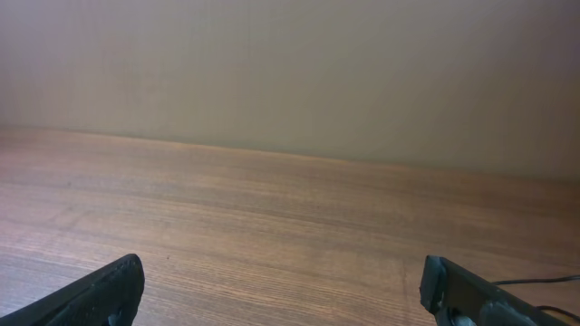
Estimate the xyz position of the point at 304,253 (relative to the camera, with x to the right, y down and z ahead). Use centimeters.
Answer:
(2.1, 11.4, 36.9)

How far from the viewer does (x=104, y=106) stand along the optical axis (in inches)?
27.81

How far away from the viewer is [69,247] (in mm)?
365

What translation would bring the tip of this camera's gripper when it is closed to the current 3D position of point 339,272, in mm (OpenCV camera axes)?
(61, 94, 247)

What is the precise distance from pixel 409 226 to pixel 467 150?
0.272m

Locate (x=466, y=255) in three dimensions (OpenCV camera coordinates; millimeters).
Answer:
(226, 119, 369)

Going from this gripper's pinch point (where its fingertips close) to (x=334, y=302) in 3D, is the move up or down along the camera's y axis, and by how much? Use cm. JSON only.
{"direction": "down", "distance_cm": 11.1}

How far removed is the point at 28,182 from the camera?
20.04 inches

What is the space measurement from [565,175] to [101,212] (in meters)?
0.827

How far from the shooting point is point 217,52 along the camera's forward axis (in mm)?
603

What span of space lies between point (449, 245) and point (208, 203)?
1.145 ft

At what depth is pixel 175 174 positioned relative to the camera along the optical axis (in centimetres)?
55.0

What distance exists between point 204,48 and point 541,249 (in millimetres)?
653

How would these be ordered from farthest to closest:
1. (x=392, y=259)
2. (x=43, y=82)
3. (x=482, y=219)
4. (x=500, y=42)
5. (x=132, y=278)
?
(x=43, y=82)
(x=500, y=42)
(x=482, y=219)
(x=392, y=259)
(x=132, y=278)

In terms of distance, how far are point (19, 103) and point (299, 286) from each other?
873mm

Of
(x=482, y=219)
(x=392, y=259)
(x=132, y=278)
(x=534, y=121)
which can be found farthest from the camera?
(x=534, y=121)

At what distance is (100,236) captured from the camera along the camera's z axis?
1.266ft

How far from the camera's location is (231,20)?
0.572 metres

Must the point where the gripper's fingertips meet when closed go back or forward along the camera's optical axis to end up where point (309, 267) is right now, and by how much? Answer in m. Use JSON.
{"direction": "forward", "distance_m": 0.252}

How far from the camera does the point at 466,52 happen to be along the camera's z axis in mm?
517

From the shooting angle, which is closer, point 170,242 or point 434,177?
point 170,242

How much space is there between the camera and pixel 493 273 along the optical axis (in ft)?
1.131

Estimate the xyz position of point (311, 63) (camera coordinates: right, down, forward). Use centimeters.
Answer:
(4.7, -19.3, 57.6)

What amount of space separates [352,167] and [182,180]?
1.074 ft

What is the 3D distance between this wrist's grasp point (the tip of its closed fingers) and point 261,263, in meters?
0.271

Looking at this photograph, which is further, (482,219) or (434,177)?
(434,177)

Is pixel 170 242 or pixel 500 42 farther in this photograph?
pixel 500 42
